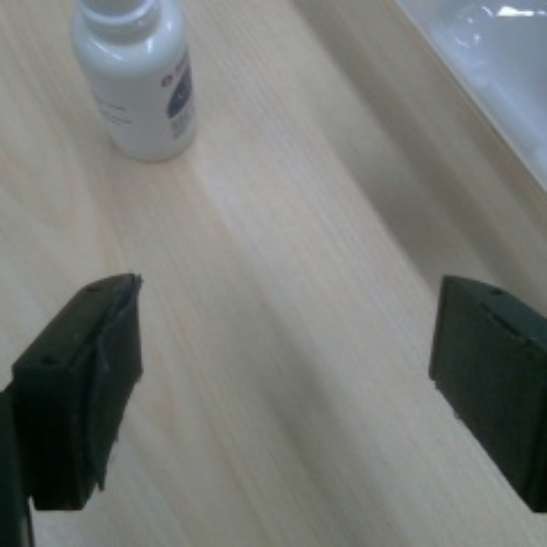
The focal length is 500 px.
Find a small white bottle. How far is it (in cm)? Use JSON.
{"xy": [128, 35], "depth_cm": 12.3}
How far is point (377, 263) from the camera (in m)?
0.168
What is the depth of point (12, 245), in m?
0.166
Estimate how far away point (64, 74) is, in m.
0.183
